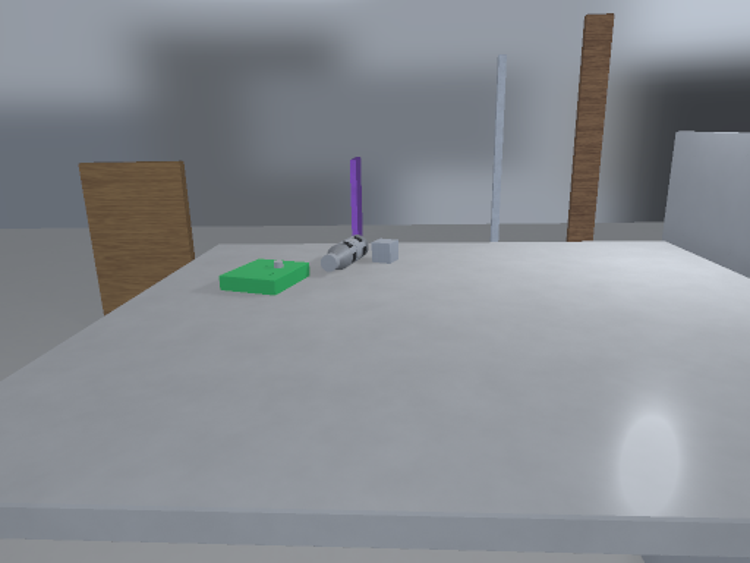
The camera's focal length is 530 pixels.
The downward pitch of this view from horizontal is 16 degrees.
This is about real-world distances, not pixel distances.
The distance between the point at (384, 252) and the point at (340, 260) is 10.4 centimeters.
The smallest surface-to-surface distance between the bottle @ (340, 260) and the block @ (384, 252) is 1.6 centimeters.
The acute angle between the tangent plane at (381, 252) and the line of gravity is 0 degrees.
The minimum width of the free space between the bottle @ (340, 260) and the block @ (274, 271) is 1.9 centimeters.
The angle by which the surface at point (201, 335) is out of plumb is 90 degrees.
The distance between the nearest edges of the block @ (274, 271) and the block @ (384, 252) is 13.9 centimeters.
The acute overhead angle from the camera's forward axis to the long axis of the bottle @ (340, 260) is 19 degrees.
